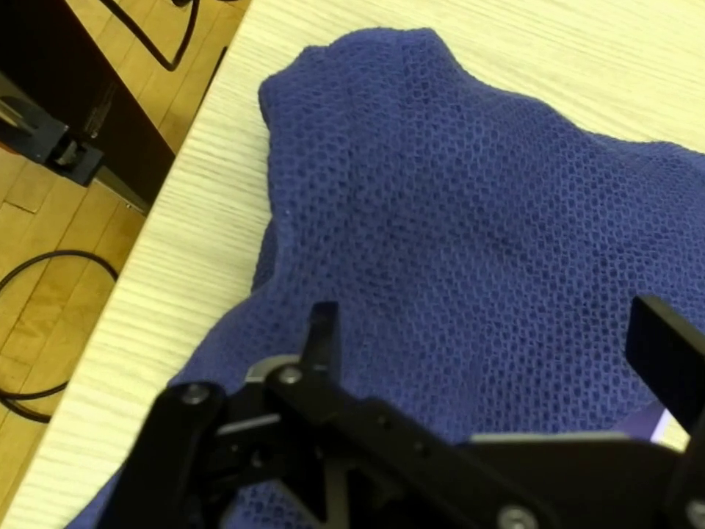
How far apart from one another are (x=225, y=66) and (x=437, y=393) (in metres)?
0.193

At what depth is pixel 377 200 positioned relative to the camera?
19.4 cm

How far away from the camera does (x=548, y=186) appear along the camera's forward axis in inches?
8.45

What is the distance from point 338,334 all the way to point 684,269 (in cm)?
15.8

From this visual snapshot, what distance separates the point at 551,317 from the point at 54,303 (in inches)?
37.30

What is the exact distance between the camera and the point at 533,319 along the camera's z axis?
21.3 cm

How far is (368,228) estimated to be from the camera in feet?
0.634

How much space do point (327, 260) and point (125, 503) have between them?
11.1 cm

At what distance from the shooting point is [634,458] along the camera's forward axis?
0.091 m

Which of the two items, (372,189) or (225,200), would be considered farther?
(225,200)

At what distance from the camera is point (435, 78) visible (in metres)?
0.210

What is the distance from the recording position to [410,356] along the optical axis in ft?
0.662

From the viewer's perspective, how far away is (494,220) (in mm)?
208

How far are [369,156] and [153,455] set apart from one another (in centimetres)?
12.8

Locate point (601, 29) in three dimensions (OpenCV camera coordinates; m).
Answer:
(0.146, -0.137, 0.307)

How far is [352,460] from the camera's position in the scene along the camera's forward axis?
9.0cm

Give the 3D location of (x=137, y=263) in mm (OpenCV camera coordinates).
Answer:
(-100, -1, 257)

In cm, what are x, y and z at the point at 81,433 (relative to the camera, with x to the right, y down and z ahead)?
(-11.8, 7.4, 24.3)

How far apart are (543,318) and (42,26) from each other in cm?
37.7

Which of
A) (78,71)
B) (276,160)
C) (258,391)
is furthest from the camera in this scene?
(78,71)

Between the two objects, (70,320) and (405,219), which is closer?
(405,219)

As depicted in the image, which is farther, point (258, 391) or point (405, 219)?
point (405, 219)

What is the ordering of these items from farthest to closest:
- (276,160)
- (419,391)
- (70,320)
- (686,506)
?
(70,320), (419,391), (276,160), (686,506)
